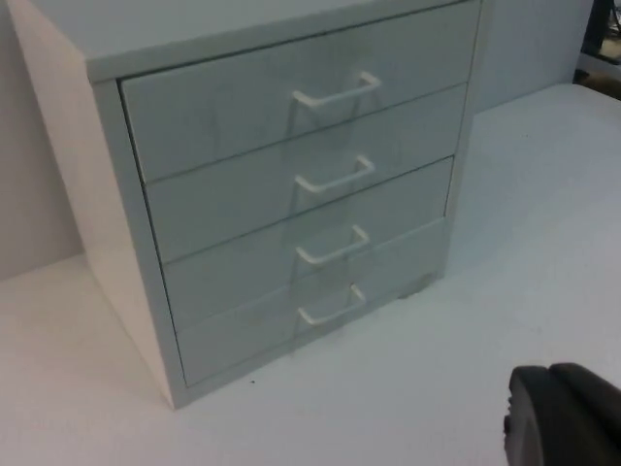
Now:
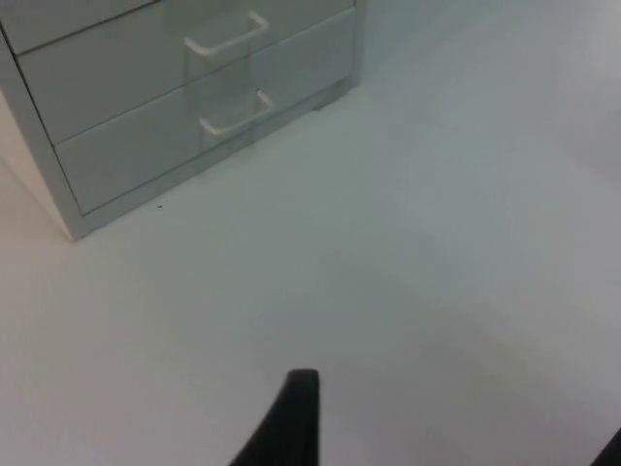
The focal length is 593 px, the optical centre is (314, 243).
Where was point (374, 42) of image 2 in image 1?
[459, 237]
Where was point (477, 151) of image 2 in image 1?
[558, 359]
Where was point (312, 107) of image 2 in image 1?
[399, 296]
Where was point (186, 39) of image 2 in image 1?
[298, 246]
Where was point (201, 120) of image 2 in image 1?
[299, 309]
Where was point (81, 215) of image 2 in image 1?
[186, 386]
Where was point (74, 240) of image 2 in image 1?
[174, 407]
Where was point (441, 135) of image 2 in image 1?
[521, 337]
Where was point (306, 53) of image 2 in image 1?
[398, 253]
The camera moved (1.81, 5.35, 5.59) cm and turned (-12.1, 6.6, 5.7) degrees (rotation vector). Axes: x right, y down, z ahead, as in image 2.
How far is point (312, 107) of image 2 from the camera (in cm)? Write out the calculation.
Match in image 1: (399, 296)
Lens distortion: small
With the camera's turn undone = (399, 296) rotated by (12.1, -6.6, -5.7) degrees = (329, 165)
Parallax in y = 165 - 107 = 58 px
Pixels from centre = 165 - 243 = -78 px
Depth = (focal length × move down - pixels from centre × move ahead) / parallax = (593 × 5.35 - (-78) × 5.59) / 58 = (3172.55 - (-436.02)) / 58 = 3608.57 / 58 = 62.2 cm
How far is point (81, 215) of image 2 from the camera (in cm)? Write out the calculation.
Match in image 1: (186, 386)
Lens distortion: small
With the camera's turn undone = (186, 386) rotated by (12.1, -6.6, -5.7) degrees = (126, 276)
Parallax in y = 276 - 215 = 61 px
Pixels from centre = 276 - 243 = 33 px
Depth = (focal length × move down - pixels from centre × move ahead) / parallax = (593 × 5.35 - 33 × 5.59) / 61 = (3172.55 - 184.47) / 61 = 2988.08 / 61 = 49.0 cm
